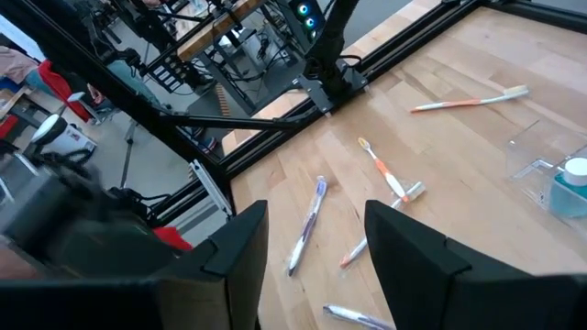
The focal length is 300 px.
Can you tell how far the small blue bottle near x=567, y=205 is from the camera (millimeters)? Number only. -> 349
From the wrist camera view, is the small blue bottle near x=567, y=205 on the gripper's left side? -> No.
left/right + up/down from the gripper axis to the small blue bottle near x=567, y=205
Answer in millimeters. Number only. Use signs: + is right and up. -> 314, -114
